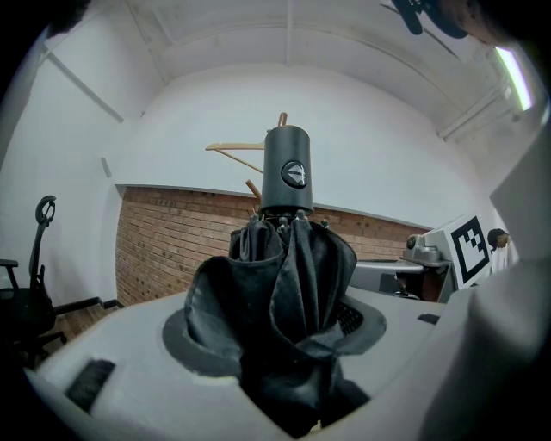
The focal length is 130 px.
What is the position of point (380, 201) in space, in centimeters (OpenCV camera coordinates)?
(68.5, -11.7, 71.9)

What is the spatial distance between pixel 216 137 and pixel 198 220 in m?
0.622

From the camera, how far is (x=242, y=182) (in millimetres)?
752

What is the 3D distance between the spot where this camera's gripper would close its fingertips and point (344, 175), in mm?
832

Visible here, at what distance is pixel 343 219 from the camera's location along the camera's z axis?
0.854 m

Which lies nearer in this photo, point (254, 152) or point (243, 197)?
point (254, 152)

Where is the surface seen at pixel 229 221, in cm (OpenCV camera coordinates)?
(-32.2, 1.4, 86.8)

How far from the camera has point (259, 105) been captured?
83.4cm

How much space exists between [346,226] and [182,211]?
4.027 ft

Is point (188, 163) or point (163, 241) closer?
point (188, 163)

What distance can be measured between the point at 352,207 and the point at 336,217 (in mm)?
157

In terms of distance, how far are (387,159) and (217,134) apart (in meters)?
1.285

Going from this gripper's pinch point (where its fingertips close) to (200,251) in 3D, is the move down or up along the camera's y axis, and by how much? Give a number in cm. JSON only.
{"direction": "down", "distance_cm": 17.9}

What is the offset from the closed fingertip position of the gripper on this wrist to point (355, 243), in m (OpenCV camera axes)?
(0.552, 0.114, 0.721)

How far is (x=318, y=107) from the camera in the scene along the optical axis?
814 millimetres

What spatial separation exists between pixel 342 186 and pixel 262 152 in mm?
544

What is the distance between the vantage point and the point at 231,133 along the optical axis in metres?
0.804

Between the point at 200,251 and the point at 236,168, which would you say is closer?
the point at 236,168

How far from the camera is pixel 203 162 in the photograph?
0.779 metres

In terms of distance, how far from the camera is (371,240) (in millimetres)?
830

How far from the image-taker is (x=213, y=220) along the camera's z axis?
2.861 ft

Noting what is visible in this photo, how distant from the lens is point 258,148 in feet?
1.432

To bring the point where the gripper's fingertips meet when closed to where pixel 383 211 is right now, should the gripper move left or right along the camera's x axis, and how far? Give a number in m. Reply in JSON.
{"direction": "right", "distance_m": 0.699}

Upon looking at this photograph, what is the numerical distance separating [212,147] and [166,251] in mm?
972

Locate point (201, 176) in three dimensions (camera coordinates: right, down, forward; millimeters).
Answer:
(-490, -289, 767)
